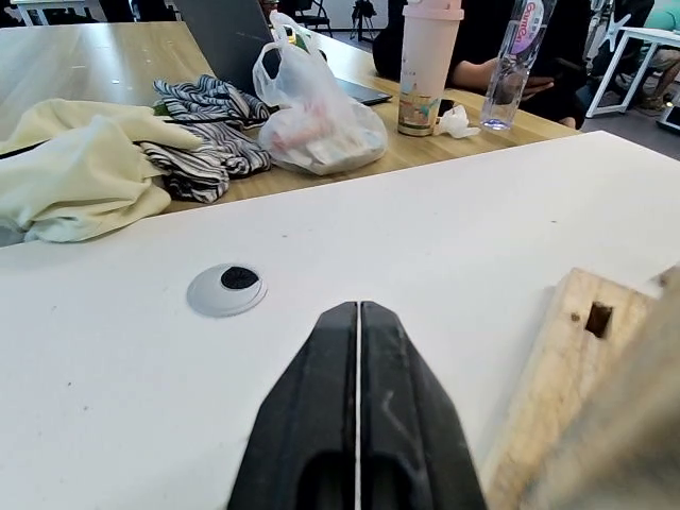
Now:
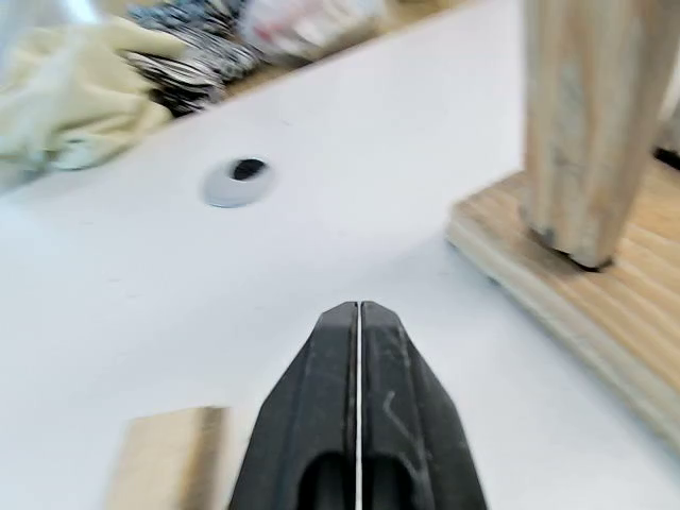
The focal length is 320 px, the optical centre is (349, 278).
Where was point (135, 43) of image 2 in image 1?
[152, 135]
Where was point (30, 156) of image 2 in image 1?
[16, 222]
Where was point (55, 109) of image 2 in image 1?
[55, 186]
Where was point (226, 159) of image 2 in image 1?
[219, 263]
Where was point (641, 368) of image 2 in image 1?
out of view
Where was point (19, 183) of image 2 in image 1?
out of view
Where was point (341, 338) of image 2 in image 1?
on the gripper
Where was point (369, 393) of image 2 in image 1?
on the gripper
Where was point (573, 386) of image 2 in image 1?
out of view
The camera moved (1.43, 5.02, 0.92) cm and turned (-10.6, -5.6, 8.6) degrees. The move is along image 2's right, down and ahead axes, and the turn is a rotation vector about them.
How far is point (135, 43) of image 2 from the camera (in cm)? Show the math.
In image 1: (152, 135)
Lens distortion: small
Corrected for the turn = (152, 135) rotated by (10.6, 5.6, -8.6) degrees = (153, 100)
Disparity in y = 100 - 43 = 57 px
Pixels from centre = 100 - 278 = -178 px
Depth = (focal length * move down - pixels from centre * move ahead) / disparity = (320 * 5.02 - (-178) * 0.92) / 57 = (1606.4 - (-163.76)) / 57 = 1770.16 / 57 = 31.1 cm
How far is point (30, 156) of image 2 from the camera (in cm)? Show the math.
In image 1: (16, 222)
Lens distortion: small
Corrected for the turn = (16, 222) rotated by (10.6, 5.6, -8.6) degrees = (57, 213)
Disparity in y = 213 - 156 = 57 px
Pixels from centre = 213 - 278 = -65 px
Depth = (focal length * move down - pixels from centre * move ahead) / disparity = (320 * 5.02 - (-65) * 0.92) / 57 = (1606.4 - (-59.8)) / 57 = 1666.2 / 57 = 29.2 cm
